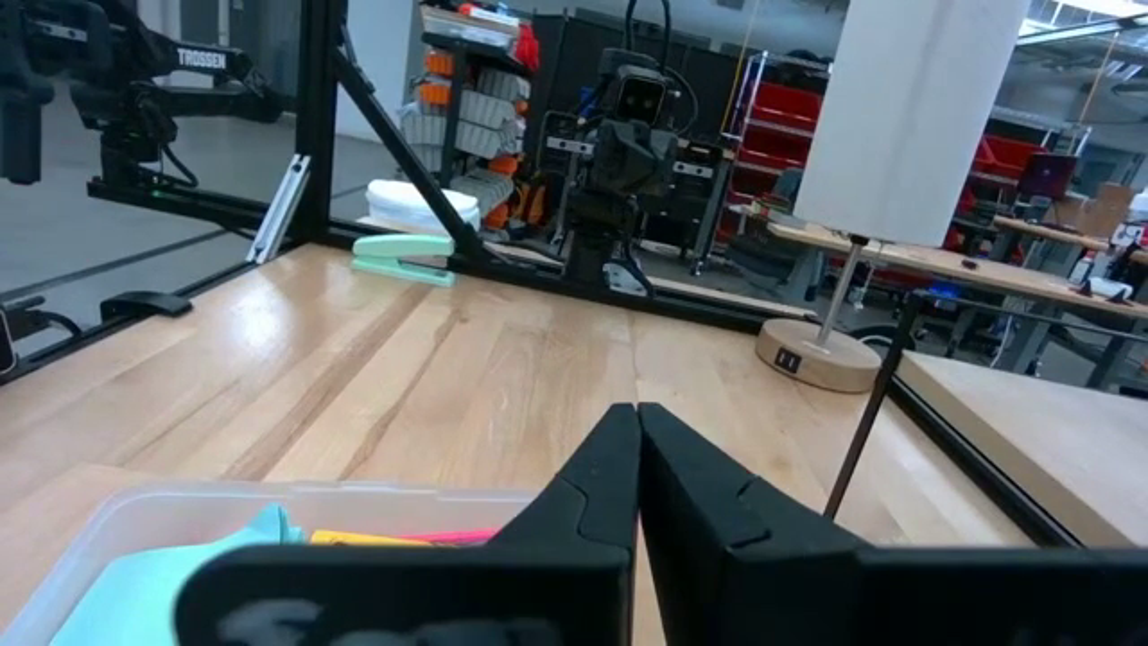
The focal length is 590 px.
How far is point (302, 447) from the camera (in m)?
0.36
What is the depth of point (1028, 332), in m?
3.12
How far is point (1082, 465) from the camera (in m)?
0.22
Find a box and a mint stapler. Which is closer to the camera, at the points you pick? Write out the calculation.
Box: pixel (169, 514), depth ≈ 26.9 cm
Mint stapler: pixel (384, 252), depth ≈ 67.8 cm
Depths: 26.9 < 67.8
Closer to the camera: box
